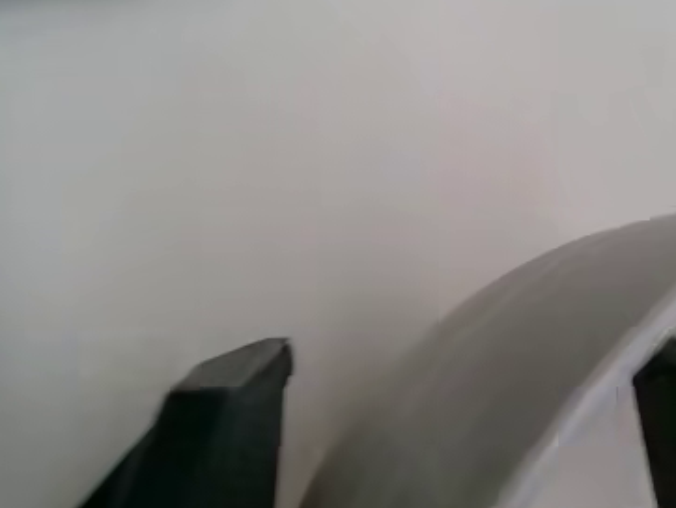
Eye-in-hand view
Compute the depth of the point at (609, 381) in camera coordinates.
approximately 6.2 centimetres

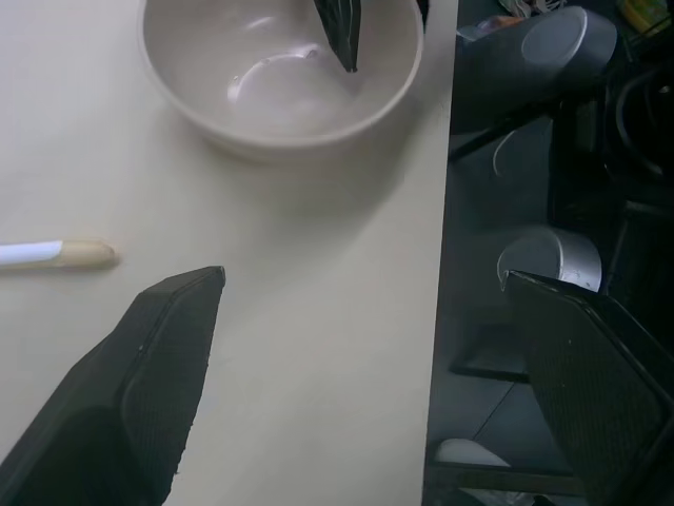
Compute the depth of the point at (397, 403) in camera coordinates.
approximately 22.6 centimetres

